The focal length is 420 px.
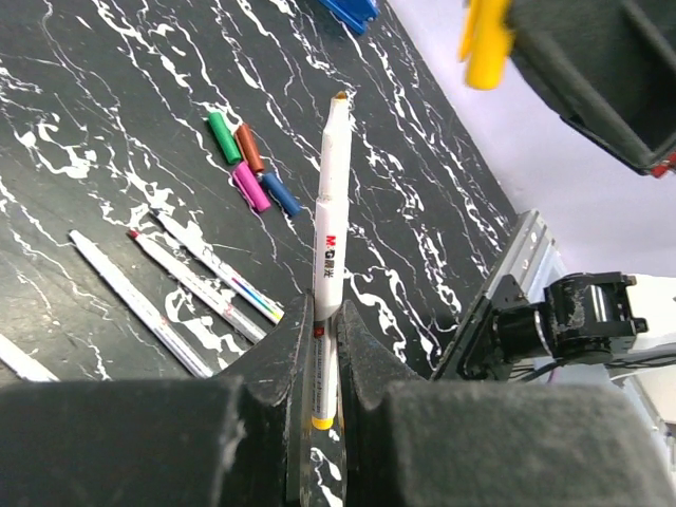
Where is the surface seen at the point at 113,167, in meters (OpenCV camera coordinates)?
(-0.146, -0.060, 0.277)

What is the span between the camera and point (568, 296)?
1.377 feet

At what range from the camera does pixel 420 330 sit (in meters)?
0.425

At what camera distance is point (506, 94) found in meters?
0.624

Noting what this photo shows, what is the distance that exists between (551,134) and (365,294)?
43.9cm

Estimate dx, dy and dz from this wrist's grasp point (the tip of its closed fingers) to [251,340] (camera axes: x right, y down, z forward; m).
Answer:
(-0.055, 0.042, 0.148)

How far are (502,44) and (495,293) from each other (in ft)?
1.526

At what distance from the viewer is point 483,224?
0.580 meters

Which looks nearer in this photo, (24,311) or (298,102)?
(24,311)

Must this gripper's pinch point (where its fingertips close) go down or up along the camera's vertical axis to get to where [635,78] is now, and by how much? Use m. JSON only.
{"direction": "up", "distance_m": 0.076}

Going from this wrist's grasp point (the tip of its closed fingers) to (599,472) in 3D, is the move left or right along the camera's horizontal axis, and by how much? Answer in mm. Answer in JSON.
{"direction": "right", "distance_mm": 21}

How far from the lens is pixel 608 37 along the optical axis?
0.121 metres

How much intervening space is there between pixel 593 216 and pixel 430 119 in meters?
0.315

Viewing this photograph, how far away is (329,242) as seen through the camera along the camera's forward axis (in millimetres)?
125

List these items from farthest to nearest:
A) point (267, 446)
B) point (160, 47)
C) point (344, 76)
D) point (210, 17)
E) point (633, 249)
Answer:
point (633, 249), point (344, 76), point (210, 17), point (160, 47), point (267, 446)

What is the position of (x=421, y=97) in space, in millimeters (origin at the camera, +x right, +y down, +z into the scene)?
(129, -223, 583)

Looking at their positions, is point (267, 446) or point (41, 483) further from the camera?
point (267, 446)

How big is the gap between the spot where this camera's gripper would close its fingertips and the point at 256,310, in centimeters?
17.3

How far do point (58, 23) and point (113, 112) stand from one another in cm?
7.0

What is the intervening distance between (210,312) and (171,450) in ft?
0.877

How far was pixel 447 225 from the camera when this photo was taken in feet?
1.708

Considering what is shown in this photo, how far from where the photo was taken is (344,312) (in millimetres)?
129

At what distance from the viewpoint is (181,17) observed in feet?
1.158

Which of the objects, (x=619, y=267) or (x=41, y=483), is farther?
(x=619, y=267)

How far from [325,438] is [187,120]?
0.883 feet

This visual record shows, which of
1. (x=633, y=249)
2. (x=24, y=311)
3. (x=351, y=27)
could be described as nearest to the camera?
(x=24, y=311)

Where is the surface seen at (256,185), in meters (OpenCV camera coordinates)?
(-0.060, -0.057, 0.335)
